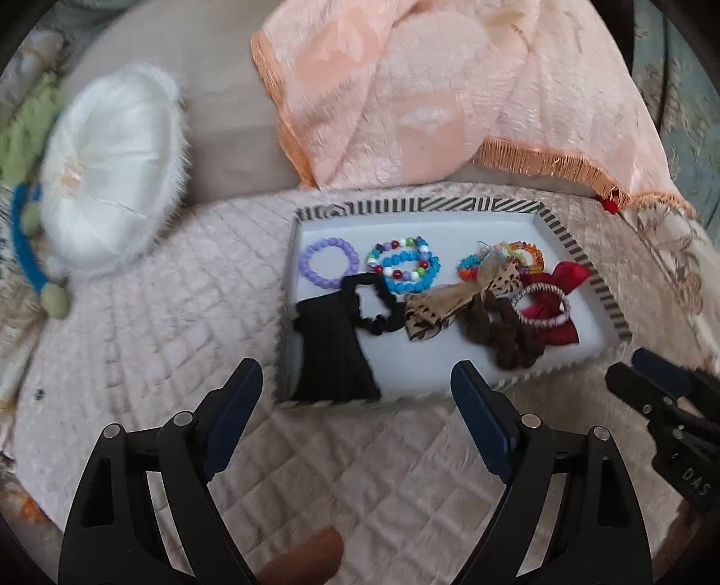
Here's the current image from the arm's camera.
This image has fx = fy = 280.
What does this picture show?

Black gripper jaws are in front of a shallow box of beaded bracelets and hair accessories on a quilted cover, with a fringed peach cloth behind it.

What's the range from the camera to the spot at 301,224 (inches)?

I'd estimate 12.5 inches.

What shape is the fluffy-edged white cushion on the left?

It is round.

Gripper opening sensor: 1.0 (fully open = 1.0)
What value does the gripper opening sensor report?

1.0

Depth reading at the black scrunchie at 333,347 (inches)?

It's roughly 7.4 inches from the lens.

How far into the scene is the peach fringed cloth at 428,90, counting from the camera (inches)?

The depth is 12.1 inches.

